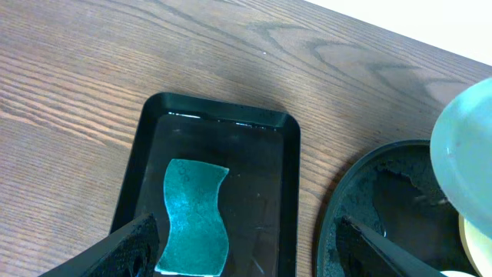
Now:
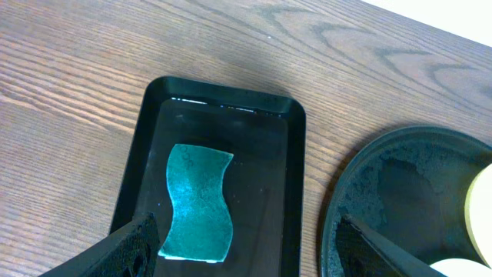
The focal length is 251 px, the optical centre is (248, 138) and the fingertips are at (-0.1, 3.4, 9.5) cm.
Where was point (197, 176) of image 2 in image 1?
[193, 191]
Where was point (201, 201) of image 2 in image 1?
[197, 215]
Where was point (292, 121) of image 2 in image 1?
[287, 136]
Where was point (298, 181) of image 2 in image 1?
[293, 195]
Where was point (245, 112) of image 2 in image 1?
[241, 126]
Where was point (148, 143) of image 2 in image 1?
[145, 158]
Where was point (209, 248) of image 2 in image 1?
[205, 263]
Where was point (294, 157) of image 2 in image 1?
[289, 171]
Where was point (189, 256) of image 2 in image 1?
[185, 271]
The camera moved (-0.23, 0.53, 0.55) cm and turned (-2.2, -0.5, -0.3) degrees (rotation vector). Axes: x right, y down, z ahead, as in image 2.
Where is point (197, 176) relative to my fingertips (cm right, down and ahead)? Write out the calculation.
Same point in image 1: (193, 191)
Lens distortion: small
Without the rotation = (193, 191) rotated by (2.2, 0.5, 0.3) degrees = (195, 181)
Disparity in y = 181 − 176 = 5 px, too small to triangulate
Depth by eye ≈ 26.6 cm
Right of the camera = (x − centre x) × depth / focal length = (197 − 248) × 26.6 / 251 = -5.4 cm
Down from the camera = (y − centre y) × depth / focal length = (176 − 138) × 26.6 / 251 = 4.0 cm
From the fingertips = (right, down, depth) − fingertips = (-5.4, 4.0, 26.6) − (-0.1, 3.4, 9.5) = (-5.3, 0.6, 17.1) cm
Between the fingers? no
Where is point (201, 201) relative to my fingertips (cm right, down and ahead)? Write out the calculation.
Same point in image 1: (197, 215)
Lens distortion: small
Without the rotation = (197, 215) rotated by (2.2, 0.5, 0.3) degrees = (199, 204)
Disparity in y = 204 − 201 = 3 px, too small to triangulate
Depth by eye ≈ 25.8 cm
Right of the camera = (x − centre x) × depth / focal length = (201 − 248) × 25.8 / 251 = -4.8 cm
Down from the camera = (y − centre y) × depth / focal length = (201 − 138) × 25.8 / 251 = 6.5 cm
From the fingertips = (right, down, depth) − fingertips = (-4.8, 6.5, 25.8) − (-0.1, 3.4, 9.5) = (-4.7, 3.1, 16.3) cm
Between the fingers? no
